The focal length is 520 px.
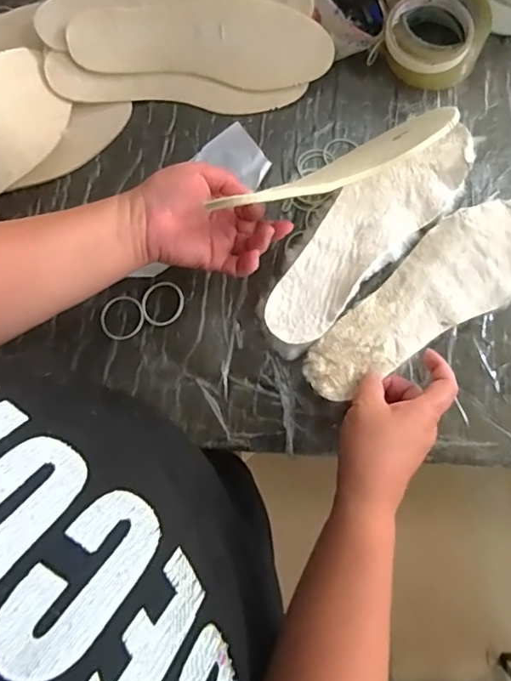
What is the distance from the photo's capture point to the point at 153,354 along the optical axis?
0.53 m

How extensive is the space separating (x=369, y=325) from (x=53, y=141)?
36.8 centimetres

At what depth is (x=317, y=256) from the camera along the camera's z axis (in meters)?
0.50

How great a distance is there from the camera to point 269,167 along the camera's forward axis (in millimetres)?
522

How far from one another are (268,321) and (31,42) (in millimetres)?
398

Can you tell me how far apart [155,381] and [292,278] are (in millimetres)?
159

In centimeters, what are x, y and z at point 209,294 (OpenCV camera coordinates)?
(-4.3, -5.2, 52.8)

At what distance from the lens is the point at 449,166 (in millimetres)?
487

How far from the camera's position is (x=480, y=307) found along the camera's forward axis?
0.47 m

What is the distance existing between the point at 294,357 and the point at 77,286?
19.7 cm

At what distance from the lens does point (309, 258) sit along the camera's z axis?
49.9cm

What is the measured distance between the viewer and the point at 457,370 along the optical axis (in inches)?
19.37

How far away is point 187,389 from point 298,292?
0.14 m

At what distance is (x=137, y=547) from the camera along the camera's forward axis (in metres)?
0.25

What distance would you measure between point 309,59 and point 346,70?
0.165ft

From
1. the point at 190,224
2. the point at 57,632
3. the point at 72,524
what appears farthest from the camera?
the point at 190,224

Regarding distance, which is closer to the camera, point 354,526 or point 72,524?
point 72,524

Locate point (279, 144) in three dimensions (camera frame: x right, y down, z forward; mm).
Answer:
(26, -216, 535)

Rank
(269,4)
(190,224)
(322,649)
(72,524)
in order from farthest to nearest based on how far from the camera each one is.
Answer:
(269,4), (190,224), (322,649), (72,524)

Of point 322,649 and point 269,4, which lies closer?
point 322,649

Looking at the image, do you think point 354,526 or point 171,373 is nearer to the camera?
point 354,526

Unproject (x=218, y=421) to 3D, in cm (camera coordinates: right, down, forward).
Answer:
(-3.0, 6.5, 51.6)

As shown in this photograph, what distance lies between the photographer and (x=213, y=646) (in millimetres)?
264
